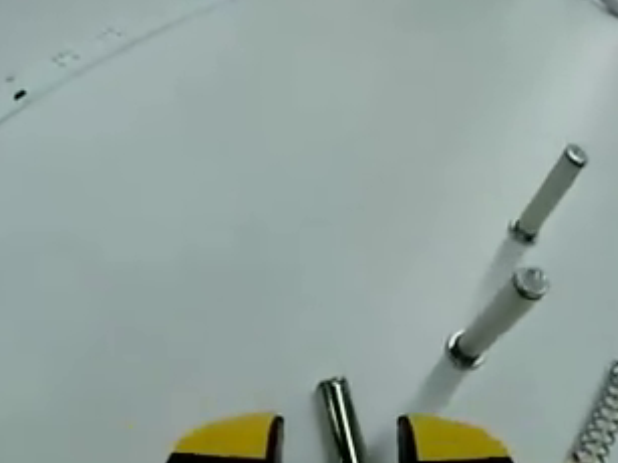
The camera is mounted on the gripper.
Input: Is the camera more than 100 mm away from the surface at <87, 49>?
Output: yes
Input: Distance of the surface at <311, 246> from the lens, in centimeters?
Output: 18.6 cm
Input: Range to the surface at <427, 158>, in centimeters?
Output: 22.7 cm
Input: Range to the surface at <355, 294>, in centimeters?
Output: 17.3 cm
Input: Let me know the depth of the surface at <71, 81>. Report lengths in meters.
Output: 0.256 m
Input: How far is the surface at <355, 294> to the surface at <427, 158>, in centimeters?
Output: 9.8 cm
